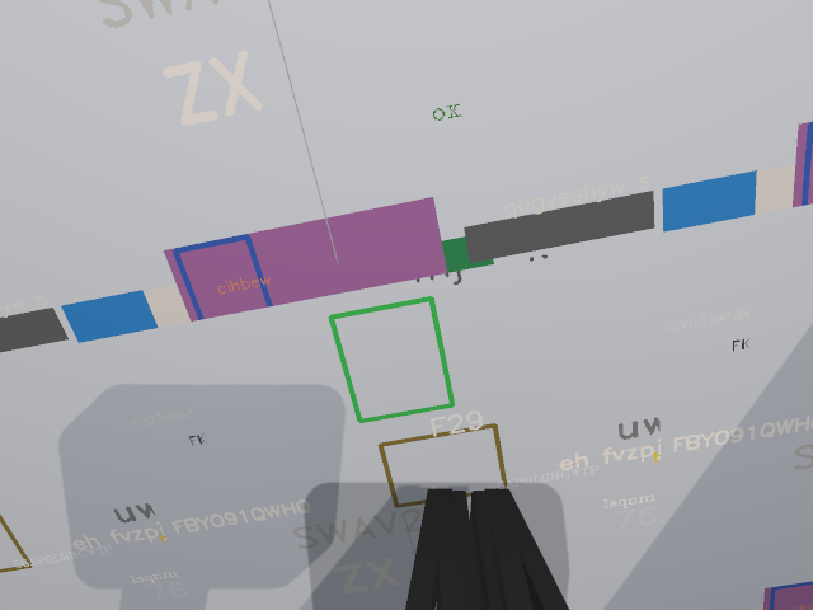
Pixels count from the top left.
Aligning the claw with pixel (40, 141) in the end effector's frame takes 0.060 m left and 0.054 m up.
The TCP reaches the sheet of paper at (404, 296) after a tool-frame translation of 0.010 m left, 0.030 m up and 0.013 m forward.
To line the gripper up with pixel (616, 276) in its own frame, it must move 0.034 m up.
